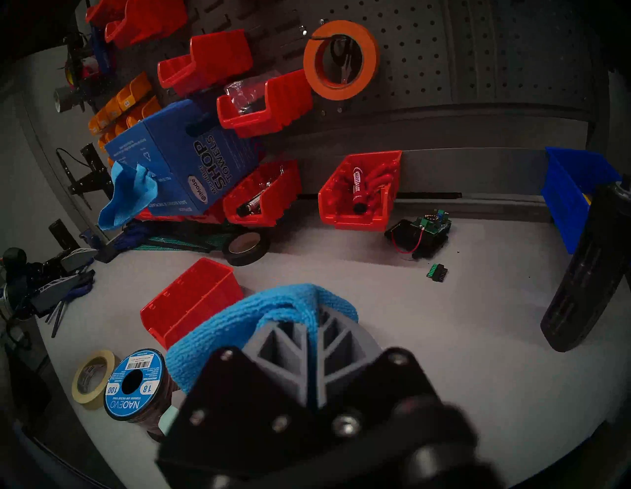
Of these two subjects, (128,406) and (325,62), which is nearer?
(128,406)

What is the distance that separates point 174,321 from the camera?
0.414m

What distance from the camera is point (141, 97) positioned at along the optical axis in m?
0.545

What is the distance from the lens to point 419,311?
0.331 meters

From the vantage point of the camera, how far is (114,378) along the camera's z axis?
25.6 centimetres

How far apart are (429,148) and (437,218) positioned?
128mm

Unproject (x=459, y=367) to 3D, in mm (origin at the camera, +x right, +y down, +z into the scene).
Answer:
(175, 148, 256)

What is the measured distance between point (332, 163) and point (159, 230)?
687 mm

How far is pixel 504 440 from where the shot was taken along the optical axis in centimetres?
17.7

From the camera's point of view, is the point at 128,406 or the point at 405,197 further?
the point at 405,197

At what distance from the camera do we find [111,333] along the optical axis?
0.454 meters

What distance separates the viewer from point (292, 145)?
0.528 meters

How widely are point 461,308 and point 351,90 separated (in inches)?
14.26

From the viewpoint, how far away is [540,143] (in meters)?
0.319

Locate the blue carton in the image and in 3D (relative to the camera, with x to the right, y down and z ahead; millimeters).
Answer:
[191,160], at (-207, -141, 396)

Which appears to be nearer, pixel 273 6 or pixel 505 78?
pixel 505 78

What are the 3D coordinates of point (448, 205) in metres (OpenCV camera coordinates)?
(0.306, -0.083, 0.513)

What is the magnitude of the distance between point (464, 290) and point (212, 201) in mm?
454
